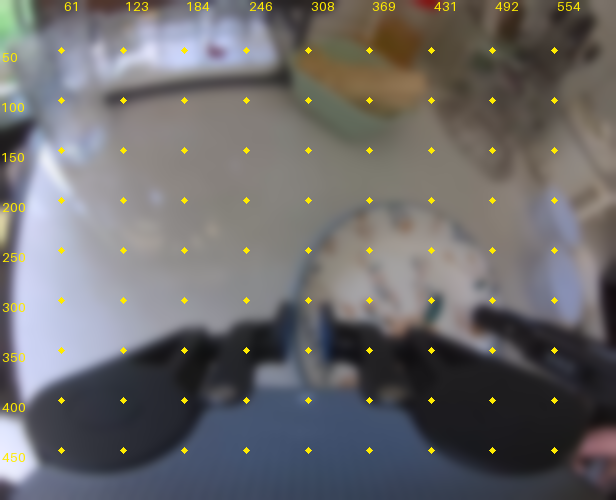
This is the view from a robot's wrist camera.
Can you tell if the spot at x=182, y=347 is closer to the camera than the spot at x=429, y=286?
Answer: Yes.
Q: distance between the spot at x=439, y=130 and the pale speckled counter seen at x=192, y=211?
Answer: 35.7cm.
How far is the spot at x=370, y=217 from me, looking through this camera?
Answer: 21.2cm.
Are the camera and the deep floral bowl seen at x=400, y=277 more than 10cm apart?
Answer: Yes.
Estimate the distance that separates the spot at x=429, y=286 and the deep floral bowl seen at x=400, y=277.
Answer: 3.0cm.
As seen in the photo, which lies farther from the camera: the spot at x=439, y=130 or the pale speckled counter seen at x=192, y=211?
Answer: The spot at x=439, y=130.
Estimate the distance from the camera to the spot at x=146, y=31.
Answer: 25.6cm.
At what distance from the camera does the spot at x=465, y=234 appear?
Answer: 21.9cm.
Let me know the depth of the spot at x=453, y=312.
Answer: 22.1cm.
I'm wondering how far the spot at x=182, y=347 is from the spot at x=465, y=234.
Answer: 22.6cm.
